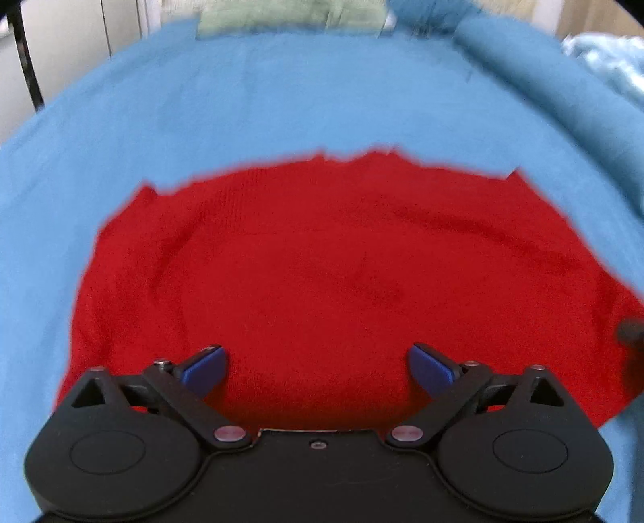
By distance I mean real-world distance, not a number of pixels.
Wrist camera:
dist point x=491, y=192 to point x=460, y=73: 19.1 inches.
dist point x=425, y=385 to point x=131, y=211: 9.0 inches.
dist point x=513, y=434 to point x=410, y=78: 21.3 inches.
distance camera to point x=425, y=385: 4.7 inches.
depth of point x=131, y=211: 7.7 inches.
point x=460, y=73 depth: 19.4 inches.
